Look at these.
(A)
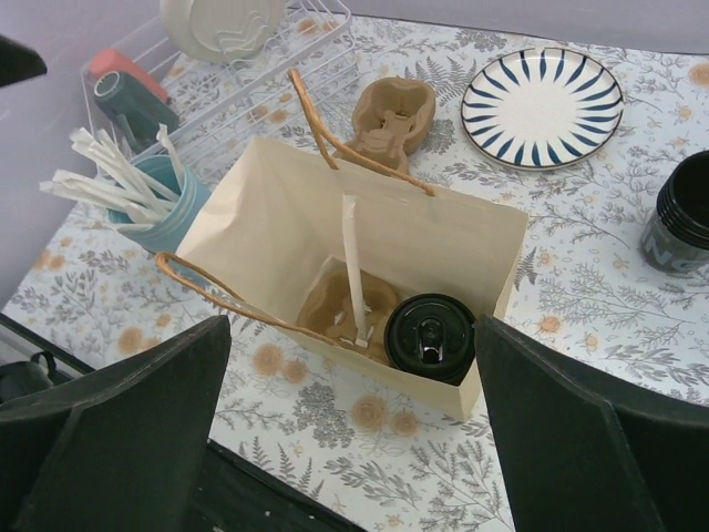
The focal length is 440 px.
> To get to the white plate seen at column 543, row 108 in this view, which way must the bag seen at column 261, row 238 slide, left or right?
right
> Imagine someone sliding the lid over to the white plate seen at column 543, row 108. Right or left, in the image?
right
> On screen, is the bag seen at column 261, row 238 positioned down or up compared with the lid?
up
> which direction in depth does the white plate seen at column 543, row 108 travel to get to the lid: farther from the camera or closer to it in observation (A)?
closer
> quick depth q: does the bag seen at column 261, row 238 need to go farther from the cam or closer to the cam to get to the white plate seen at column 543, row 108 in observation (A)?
farther
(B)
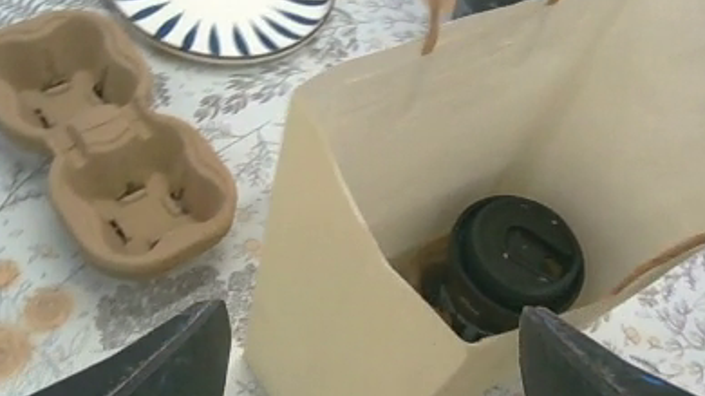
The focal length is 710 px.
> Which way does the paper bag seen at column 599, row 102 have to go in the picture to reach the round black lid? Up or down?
down
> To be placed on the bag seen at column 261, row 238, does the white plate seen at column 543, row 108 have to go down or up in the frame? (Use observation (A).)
down
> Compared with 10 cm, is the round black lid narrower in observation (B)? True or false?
true
